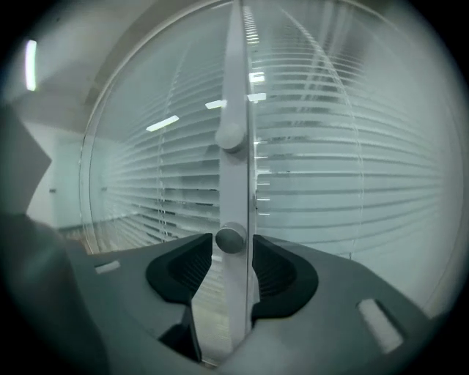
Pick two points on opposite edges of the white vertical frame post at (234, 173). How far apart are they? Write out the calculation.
True span ≈ 3.0 cm
Edge pixels: (220, 174), (248, 173)
Span in the image = √((248 − 220)² + (174 − 173)²) = 28 px
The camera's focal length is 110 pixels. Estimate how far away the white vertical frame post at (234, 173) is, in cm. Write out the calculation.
Distance from the camera = focal length × true span ÷ span in the image = 110 × 3.0 ÷ 28 = 11.8 cm
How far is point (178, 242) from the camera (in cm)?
7.0
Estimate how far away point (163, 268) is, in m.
0.041
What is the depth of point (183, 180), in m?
0.177
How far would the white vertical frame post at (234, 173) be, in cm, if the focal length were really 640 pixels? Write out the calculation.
Distance from the camera = focal length × true span ÷ span in the image = 640 × 3.0 ÷ 28 = 68.6 cm
